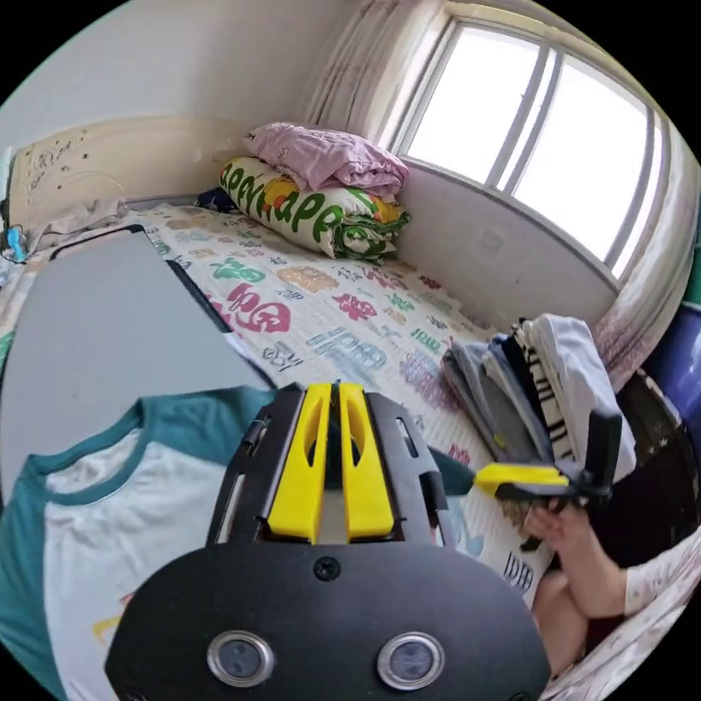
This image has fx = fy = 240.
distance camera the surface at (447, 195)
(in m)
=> Approximately 1.525 m.
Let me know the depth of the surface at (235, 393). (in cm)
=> Approximately 43.8 cm.
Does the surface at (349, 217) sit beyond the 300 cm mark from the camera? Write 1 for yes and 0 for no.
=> 0
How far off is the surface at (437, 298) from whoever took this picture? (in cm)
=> Approximately 155.6 cm.
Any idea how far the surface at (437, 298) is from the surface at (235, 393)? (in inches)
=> Approximately 57.0 in.
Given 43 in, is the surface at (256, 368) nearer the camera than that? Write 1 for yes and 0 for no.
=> 1
